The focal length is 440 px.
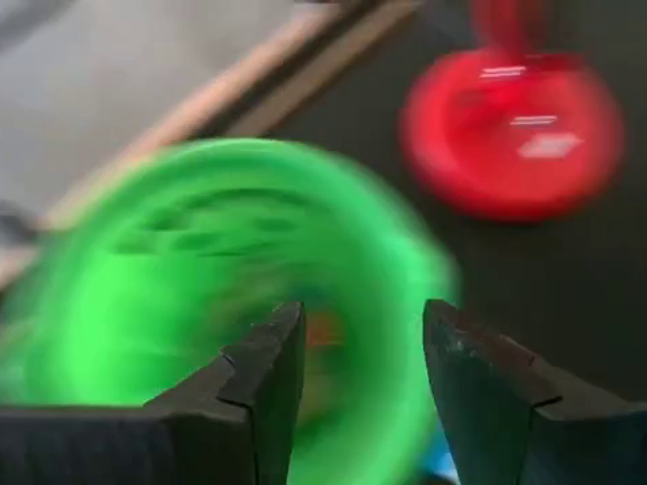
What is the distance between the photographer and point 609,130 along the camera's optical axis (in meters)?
0.356

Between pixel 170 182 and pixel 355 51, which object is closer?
pixel 170 182

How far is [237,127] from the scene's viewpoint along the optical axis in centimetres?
35.4

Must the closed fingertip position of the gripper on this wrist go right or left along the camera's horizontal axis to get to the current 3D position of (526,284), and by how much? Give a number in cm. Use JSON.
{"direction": "right", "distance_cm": 13.6}

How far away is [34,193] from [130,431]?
1499 mm

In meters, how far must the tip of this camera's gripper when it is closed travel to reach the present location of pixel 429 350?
0.017

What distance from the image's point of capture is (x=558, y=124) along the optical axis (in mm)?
326

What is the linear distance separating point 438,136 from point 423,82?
74mm

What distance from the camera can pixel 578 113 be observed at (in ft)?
1.083

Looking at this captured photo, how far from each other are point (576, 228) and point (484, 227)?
0.232ft

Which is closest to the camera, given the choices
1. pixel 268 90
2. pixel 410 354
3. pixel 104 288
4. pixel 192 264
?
pixel 410 354

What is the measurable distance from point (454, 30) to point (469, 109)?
111mm

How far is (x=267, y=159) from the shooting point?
0.198 metres

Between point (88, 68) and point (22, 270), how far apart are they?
137.2 centimetres

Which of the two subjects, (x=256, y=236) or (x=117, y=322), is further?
(x=256, y=236)

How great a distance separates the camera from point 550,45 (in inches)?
10.28

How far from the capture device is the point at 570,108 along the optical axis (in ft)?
1.086

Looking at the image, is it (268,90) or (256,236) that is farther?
(268,90)

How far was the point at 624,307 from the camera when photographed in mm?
309

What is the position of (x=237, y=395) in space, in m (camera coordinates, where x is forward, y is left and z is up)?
(0.060, 0.012, -0.021)

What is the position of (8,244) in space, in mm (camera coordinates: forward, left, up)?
(314, 227, -2)

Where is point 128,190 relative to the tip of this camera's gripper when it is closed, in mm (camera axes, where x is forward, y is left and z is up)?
(84, 97, 43)

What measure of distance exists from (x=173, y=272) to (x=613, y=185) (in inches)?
13.18

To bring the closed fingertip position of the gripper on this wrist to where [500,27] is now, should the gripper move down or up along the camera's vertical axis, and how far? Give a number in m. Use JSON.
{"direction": "up", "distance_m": 0.153}

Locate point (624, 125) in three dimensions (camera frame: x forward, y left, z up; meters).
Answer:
(0.358, -0.251, 0.097)

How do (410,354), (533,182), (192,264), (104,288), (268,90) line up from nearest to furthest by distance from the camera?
(410,354)
(104,288)
(192,264)
(533,182)
(268,90)

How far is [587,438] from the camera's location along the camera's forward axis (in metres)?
0.048
